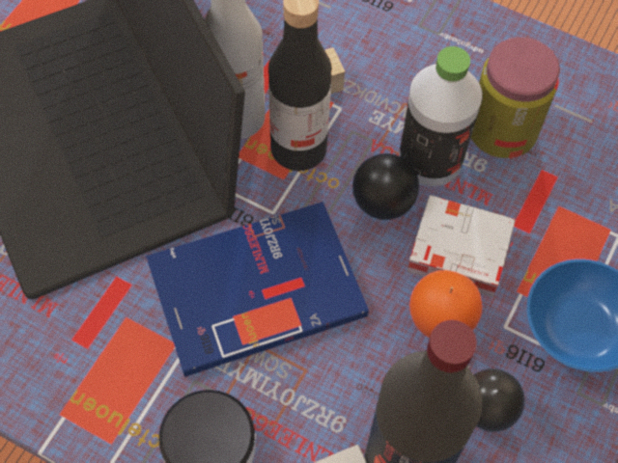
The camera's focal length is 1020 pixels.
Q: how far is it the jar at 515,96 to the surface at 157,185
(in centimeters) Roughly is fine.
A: 37 centimetres
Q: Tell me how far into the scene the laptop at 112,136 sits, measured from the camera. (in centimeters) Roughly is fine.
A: 106 centimetres
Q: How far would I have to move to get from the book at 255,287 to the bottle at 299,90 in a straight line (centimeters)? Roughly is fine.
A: 19 centimetres
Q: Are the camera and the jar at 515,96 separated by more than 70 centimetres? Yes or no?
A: yes
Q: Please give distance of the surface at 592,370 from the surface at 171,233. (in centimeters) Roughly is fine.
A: 42 centimetres
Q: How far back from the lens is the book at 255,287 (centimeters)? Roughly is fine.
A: 98 centimetres
